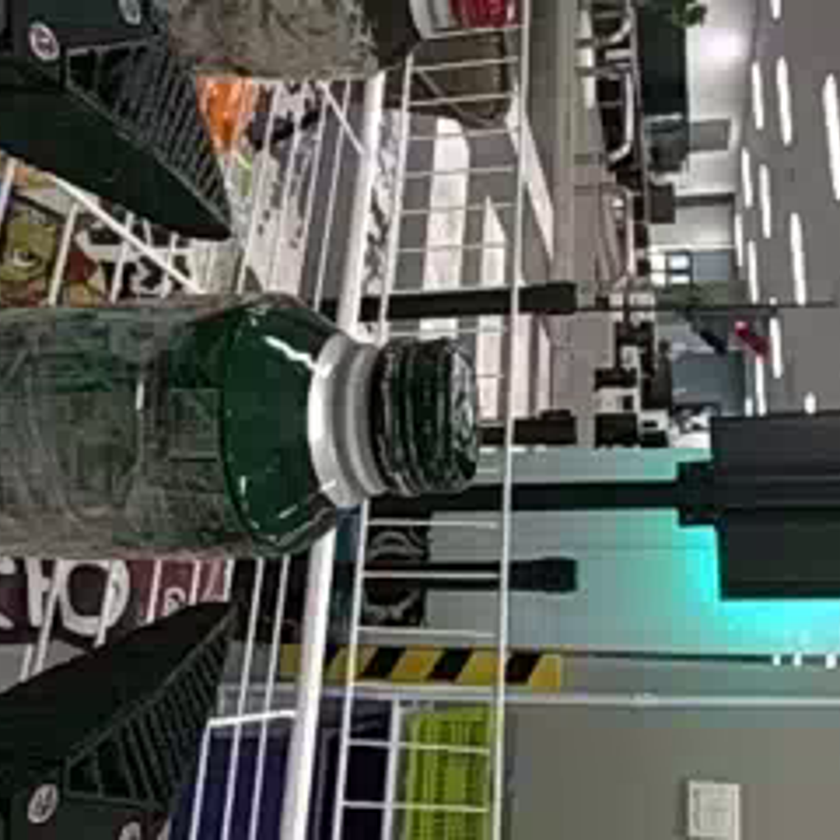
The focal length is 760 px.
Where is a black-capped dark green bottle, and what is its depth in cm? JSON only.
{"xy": [145, 428], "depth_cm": 16.2}
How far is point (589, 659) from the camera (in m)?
1.970
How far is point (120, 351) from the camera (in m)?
0.168
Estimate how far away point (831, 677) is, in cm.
186.7
